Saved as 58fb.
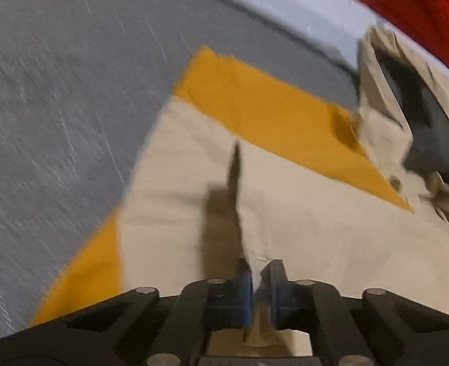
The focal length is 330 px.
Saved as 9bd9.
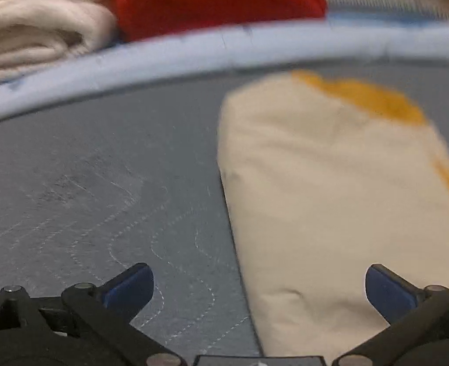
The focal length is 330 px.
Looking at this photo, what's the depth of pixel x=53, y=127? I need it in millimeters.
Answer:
591 millimeters
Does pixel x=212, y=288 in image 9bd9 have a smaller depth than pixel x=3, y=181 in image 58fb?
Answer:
No
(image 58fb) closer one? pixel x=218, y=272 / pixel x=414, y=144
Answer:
Pixel x=218, y=272
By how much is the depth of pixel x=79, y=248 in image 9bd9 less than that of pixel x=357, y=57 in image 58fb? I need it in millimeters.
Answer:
68 millimeters
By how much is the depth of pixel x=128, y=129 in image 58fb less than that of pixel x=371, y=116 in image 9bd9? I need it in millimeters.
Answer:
123 millimeters
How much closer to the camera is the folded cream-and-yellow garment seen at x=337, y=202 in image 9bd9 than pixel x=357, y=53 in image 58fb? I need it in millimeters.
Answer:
148 millimeters
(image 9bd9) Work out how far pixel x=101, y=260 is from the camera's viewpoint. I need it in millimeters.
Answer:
364 millimeters
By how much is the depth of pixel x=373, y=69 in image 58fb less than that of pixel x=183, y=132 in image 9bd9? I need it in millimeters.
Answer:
134 millimeters
